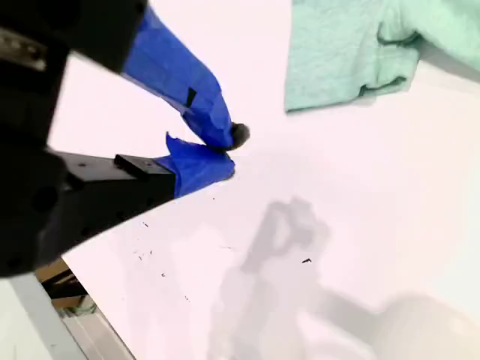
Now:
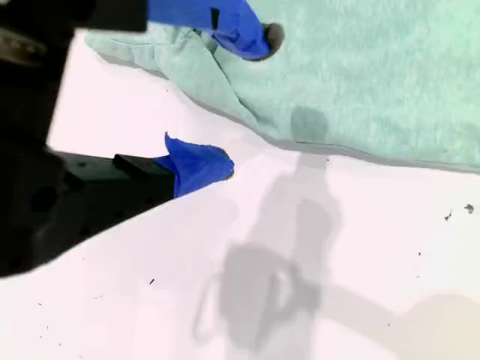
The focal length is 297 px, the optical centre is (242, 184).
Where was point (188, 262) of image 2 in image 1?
[382, 238]
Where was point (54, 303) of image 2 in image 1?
[163, 223]
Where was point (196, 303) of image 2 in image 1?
[381, 292]
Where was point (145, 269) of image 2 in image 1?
[306, 225]
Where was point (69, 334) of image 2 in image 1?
[179, 264]
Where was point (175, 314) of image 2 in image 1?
[341, 293]
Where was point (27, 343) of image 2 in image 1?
[125, 253]
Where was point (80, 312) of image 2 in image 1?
[198, 245]
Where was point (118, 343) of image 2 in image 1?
[247, 297]
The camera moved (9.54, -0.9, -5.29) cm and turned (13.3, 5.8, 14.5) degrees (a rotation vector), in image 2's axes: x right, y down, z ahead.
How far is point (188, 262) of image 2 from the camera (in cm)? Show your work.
Same point in image 1: (382, 238)
Lens distortion: small
With the camera's turn undone = (382, 238) rotated by (-13.3, -5.8, -14.5) degrees = (371, 274)
Parallax in x = 371 - 188 = 183 px
Pixels from centre = 371 - 242 = 129 px
Depth = (focal length * move right - pixels from centre * move ahead) / parallax = (297 * 9.54 - 129 * (-5.29)) / 183 = (2833.38 - (-682.41)) / 183 = 3515.79 / 183 = 19.2 cm
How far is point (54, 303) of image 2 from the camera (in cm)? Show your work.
Same point in image 1: (163, 223)
Lens distortion: small
With the camera's turn undone = (163, 223) rotated by (-13.3, -5.8, -14.5) degrees = (146, 324)
Parallax in x = 146 - 54 = 92 px
Pixels from centre = 146 - 242 = -96 px
Depth = (focal length * move right - pixels from centre * move ahead) / parallax = (297 * 9.54 - (-96) * (-5.29)) / 92 = (2833.38 - 507.84) / 92 = 2325.54 / 92 = 25.3 cm
